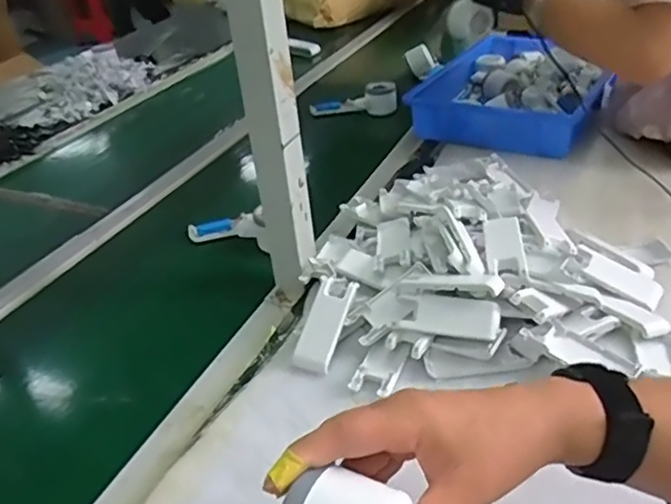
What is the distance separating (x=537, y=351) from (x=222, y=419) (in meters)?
0.302

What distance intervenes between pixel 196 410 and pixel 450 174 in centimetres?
49.8

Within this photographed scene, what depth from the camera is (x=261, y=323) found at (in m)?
0.721

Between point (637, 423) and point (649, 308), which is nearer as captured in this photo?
point (637, 423)

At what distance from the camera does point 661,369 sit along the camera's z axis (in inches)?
22.85

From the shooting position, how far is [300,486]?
0.308m

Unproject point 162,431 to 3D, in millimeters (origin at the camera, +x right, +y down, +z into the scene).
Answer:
(-159, 165, 591)

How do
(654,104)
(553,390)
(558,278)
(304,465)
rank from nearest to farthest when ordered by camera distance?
1. (304,465)
2. (553,390)
3. (558,278)
4. (654,104)

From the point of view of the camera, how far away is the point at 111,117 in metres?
1.274

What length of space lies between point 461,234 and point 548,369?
6.54 inches

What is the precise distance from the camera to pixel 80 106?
128.8cm

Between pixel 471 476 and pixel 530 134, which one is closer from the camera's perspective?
pixel 471 476

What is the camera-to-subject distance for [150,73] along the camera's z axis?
4.765 feet

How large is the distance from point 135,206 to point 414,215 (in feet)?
1.432

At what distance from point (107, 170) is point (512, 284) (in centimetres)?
90.9

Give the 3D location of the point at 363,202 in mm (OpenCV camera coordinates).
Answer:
(36, -64, 830)

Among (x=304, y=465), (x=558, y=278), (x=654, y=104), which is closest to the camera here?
(x=304, y=465)

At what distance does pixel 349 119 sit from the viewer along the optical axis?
116.3cm

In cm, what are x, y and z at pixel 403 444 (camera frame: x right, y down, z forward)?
(3.4, 9.6, 32.0)

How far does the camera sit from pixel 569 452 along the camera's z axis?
13.25 inches

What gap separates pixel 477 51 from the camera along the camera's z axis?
49.79 inches

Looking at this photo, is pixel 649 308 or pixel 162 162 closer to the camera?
pixel 649 308

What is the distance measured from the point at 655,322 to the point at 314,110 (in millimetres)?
757
